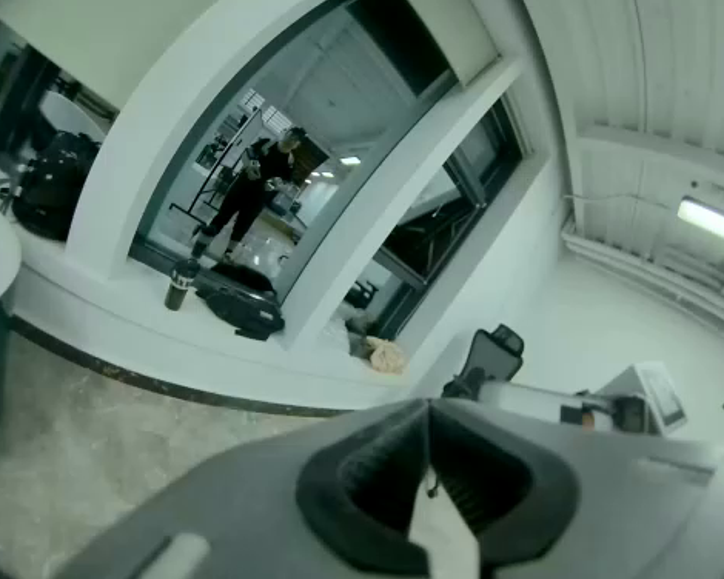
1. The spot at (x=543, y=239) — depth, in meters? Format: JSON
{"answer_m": 1.67}
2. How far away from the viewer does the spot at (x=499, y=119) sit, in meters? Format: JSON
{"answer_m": 1.26}
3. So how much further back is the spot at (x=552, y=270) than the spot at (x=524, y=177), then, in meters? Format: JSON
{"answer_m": 0.77}
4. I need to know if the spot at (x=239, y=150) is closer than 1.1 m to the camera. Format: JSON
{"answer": false}
